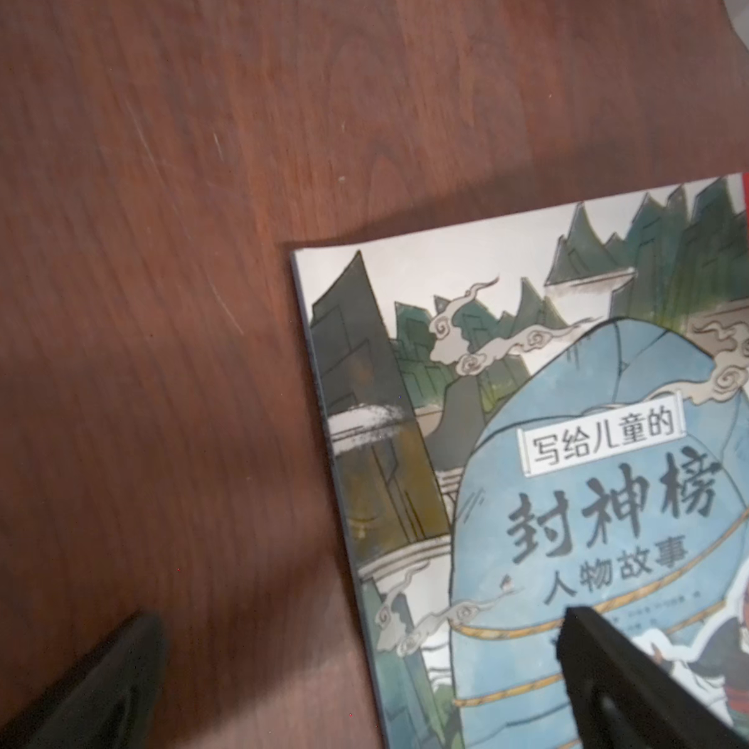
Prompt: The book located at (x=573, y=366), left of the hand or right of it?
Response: Right

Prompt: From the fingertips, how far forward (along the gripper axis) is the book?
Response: About 6.8 centimetres

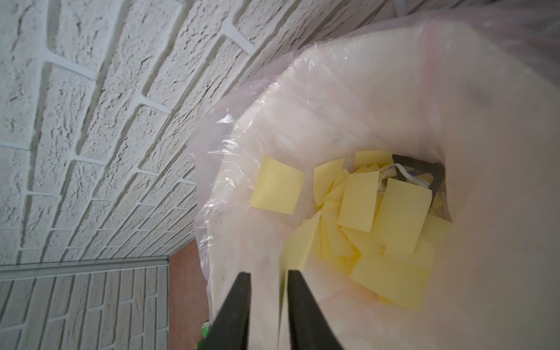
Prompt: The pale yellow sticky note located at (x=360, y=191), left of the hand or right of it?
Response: Right

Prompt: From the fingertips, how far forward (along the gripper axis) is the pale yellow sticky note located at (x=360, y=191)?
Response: About 17.8 centimetres

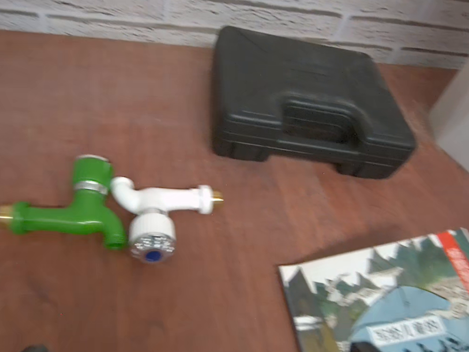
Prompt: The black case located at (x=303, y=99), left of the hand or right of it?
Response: Right

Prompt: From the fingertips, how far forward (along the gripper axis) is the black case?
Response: About 30.4 centimetres

